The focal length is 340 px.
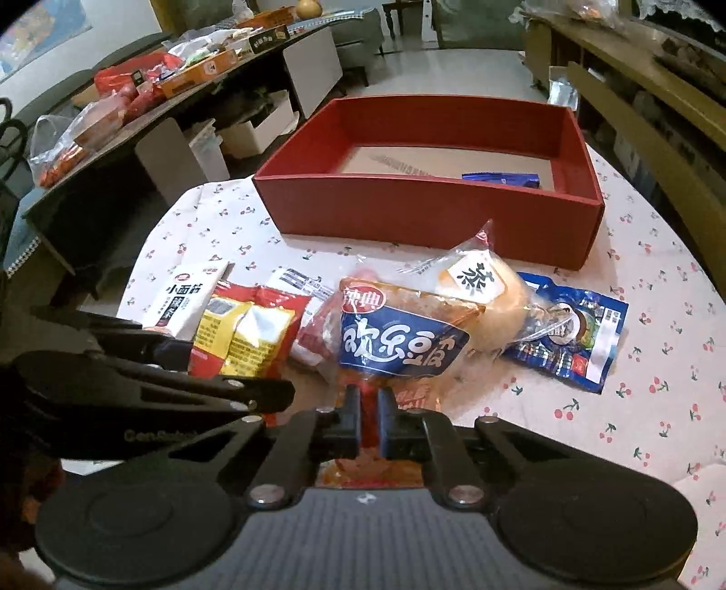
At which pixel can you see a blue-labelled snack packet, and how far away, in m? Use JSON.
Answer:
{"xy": [399, 350], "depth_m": 0.136}

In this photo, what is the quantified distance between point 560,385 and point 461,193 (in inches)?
5.63

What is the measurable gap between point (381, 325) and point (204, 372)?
0.351 ft

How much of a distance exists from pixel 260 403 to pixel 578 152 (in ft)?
1.00

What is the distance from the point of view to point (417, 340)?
13.6cm

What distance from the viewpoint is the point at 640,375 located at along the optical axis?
0.563 feet

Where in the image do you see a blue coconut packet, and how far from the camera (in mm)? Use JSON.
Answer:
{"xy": [576, 331], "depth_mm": 188}

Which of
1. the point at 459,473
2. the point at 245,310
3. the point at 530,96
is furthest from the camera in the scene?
the point at 530,96

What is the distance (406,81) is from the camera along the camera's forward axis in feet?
4.48

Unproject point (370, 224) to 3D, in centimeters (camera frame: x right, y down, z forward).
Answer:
(0.3, -7.5, 27.5)

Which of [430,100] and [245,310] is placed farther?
[430,100]

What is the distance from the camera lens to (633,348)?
0.18m

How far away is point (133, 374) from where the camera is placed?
10.1 centimetres

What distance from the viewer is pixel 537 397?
0.610 feet

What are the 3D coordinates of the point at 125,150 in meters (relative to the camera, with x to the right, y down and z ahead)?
(-0.383, -0.262, 0.386)

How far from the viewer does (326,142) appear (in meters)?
0.36

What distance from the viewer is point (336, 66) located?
1.18 metres

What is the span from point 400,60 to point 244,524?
91.21 inches

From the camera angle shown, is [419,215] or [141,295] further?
[141,295]
